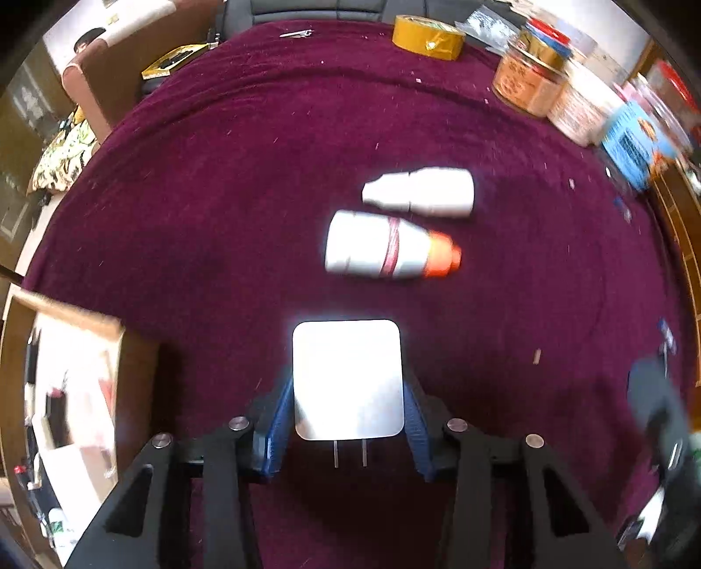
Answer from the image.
[INFO] the purple cloth at 219,197 vs point 254,334 nearer: point 254,334
[INFO] camera range to the white plug adapter at 347,379 (inches): 3.8
[INFO] depth reading for point 319,327 (inches): 4.1
[INFO] point 306,424 observed depth (inches): 3.7
[INFO] more distant: point 504,302 or point 524,192: point 524,192
